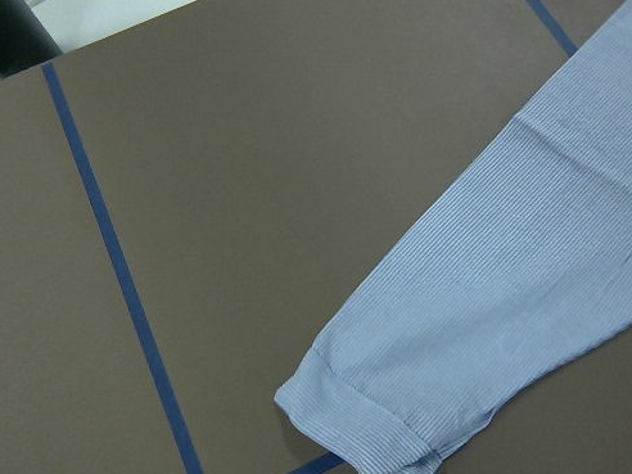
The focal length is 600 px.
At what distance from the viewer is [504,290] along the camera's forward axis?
1.365 feet

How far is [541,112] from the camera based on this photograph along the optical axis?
1.536 ft

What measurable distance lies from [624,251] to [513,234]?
0.080 meters

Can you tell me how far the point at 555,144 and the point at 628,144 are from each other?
0.184 ft

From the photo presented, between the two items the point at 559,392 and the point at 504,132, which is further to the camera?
the point at 504,132

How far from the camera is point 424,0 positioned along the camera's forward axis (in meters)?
0.521

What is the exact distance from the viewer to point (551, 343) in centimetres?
40.0

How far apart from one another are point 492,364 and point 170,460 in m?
0.227

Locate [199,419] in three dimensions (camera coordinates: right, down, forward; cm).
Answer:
(-7.9, 12.4, 40.6)

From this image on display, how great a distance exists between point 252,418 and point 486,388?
0.522 ft

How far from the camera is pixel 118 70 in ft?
1.712

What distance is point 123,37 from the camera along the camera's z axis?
534 mm

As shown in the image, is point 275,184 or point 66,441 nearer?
point 66,441

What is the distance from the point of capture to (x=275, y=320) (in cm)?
42.7

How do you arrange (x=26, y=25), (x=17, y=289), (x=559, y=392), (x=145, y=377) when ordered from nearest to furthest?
(x=559, y=392) → (x=145, y=377) → (x=17, y=289) → (x=26, y=25)

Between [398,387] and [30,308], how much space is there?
0.273 m

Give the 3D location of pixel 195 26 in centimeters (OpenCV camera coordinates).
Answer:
(-10.3, -18.1, 53.2)

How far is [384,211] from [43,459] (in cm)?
29.3

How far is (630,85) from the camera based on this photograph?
471 mm

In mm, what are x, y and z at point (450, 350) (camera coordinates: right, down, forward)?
(93, 78, 407)

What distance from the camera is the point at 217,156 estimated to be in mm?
482

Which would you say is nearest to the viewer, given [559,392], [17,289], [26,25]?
[559,392]

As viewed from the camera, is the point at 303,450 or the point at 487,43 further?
the point at 487,43
